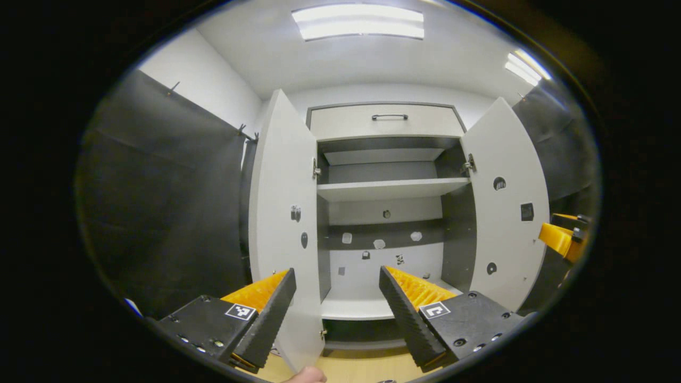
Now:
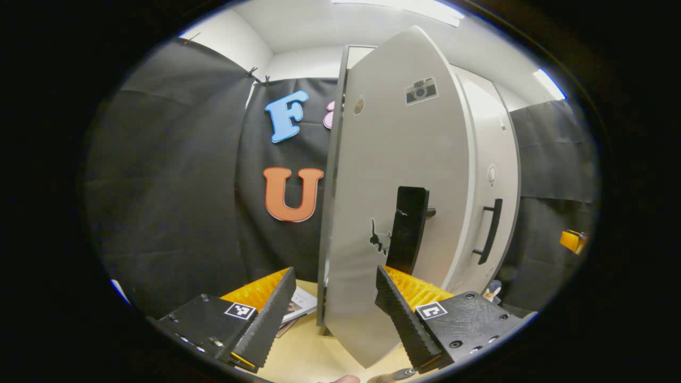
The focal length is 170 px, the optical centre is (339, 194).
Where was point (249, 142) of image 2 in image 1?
[249, 198]
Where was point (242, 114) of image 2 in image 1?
[239, 175]
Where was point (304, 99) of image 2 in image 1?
hidden
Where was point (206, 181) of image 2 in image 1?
[214, 235]
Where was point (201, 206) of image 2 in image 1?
[211, 256]
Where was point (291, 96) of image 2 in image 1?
hidden
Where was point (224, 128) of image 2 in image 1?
[225, 188]
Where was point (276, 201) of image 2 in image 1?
hidden
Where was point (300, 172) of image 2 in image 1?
hidden
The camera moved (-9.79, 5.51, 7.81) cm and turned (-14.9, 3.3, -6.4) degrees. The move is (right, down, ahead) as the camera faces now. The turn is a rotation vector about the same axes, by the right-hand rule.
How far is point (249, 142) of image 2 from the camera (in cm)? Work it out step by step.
In image 1: (249, 198)
Lens distortion: too large to triangulate
Estimated depth ≈ 82.2 cm
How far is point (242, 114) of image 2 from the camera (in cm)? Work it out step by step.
In image 1: (239, 175)
Lens distortion: too large to triangulate
Estimated depth ≈ 74.8 cm
